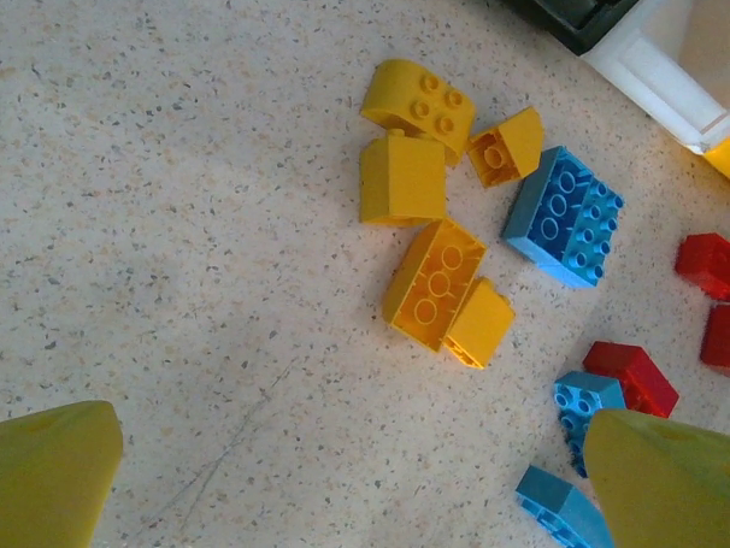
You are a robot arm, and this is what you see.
Which is the shorter reach from the fingertips, the blue brick seen at (581,394) or the yellow lego seen at (407,99)? That's the yellow lego.
Please find the distance between the blue lego seen at (563,223) and the gripper's fingertips. My estimate: 232 millimeters.
